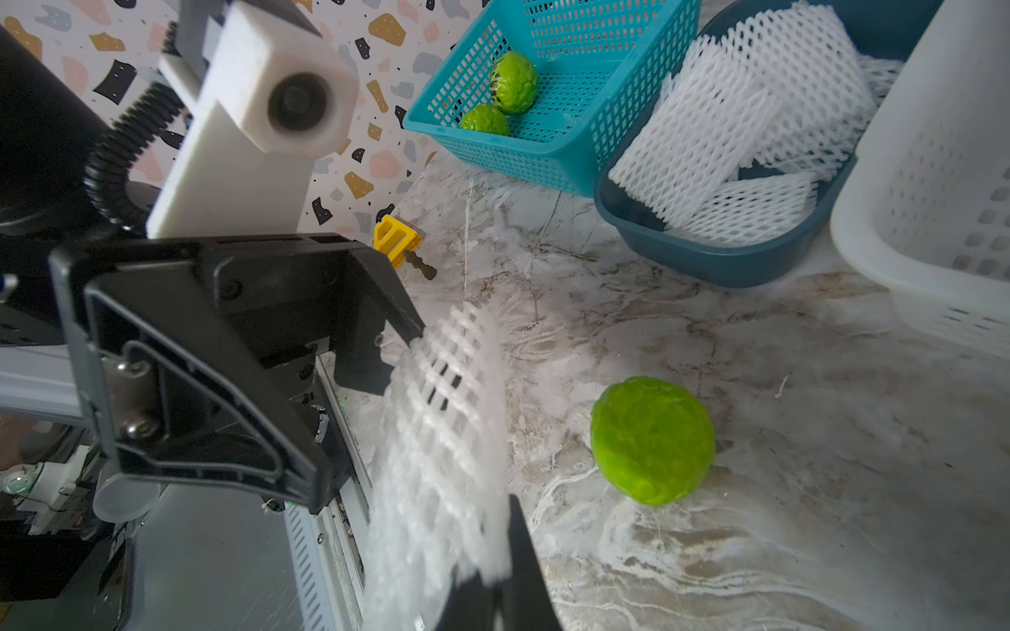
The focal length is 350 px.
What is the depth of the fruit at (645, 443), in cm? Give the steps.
Actual size: about 7.0 cm
Opposite edges: (610, 481), (691, 395)
Apparent size = sqrt((691 - 610)^2 + (481 - 395)^2) = 118 px
Depth = focal length * actual size / apparent size = 350 * 7.0 / 118 = 20.8 cm
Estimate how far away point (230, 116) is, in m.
0.115
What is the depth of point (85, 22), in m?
0.440
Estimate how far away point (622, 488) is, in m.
0.222
